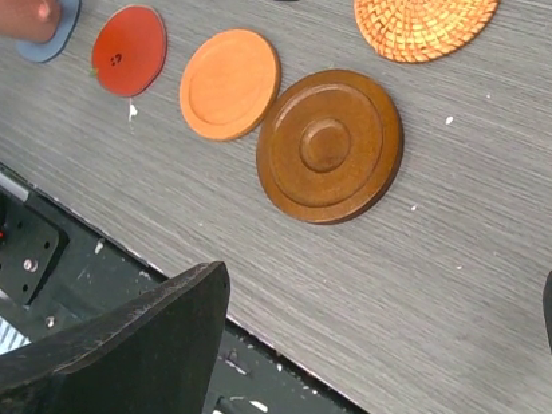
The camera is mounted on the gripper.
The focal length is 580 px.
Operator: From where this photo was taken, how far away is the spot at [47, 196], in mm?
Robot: The spot at [47, 196] sits about 557 mm away.
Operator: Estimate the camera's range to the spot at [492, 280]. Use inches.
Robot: About 13.0 in from the camera.
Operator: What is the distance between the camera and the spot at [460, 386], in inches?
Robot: Approximately 12.9 in.
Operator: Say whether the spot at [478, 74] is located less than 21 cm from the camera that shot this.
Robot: No
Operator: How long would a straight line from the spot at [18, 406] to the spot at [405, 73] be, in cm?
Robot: It's about 35.5 cm.
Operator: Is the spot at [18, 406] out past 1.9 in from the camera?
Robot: Yes
